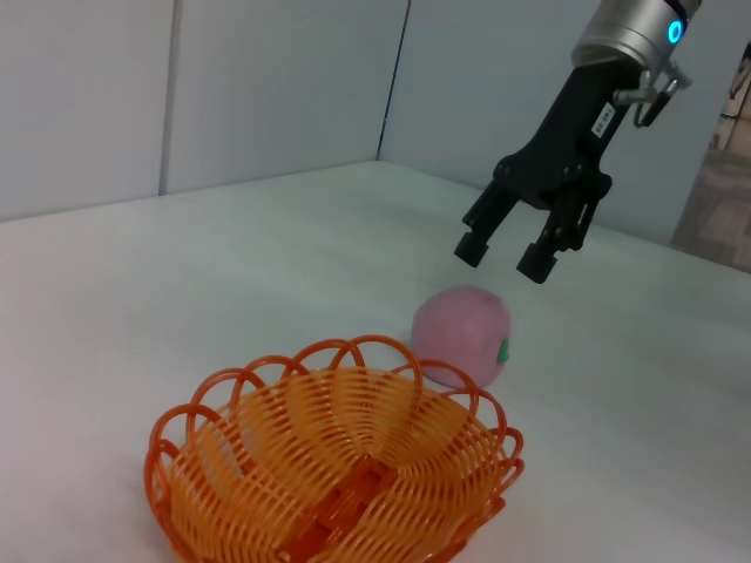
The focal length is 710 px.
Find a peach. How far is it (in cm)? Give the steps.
Pixel: (462, 334)
Opposite edges: (419, 308), (508, 350)
Size in the image = √((508 − 419)² + (350 − 308)²) = 98 px
True size ≈ 5.6 cm
Depth = focal length × true size ÷ size in the image = 710 × 5.6 ÷ 98 = 40.6 cm
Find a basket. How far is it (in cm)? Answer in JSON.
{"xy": [335, 465], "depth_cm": 30.3}
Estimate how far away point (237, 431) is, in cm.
28.8
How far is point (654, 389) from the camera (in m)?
0.45
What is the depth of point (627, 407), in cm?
42.5
